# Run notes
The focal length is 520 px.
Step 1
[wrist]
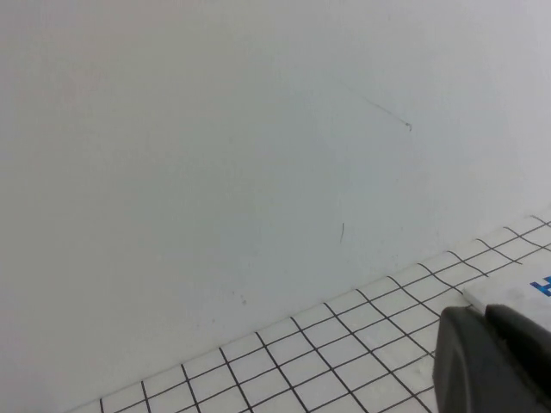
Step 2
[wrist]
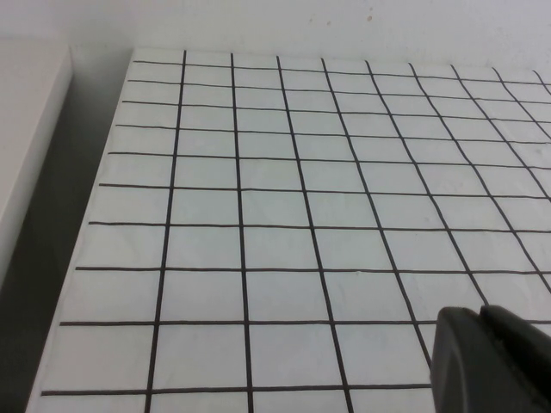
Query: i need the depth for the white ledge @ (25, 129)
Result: 44.7 cm
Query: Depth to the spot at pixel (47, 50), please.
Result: 56.3 cm
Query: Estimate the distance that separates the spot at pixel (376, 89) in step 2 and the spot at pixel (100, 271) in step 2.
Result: 37.6 cm
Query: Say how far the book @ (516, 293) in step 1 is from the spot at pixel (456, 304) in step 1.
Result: 7.1 cm
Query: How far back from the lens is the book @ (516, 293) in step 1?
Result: 64.9 cm
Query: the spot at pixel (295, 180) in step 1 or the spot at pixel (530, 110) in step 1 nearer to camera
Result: the spot at pixel (295, 180) in step 1
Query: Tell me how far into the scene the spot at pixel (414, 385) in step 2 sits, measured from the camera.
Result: 29.5 cm
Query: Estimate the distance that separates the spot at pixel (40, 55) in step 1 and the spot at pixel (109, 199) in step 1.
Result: 14.8 cm
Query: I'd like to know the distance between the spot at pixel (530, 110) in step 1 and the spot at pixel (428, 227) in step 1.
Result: 20.4 cm
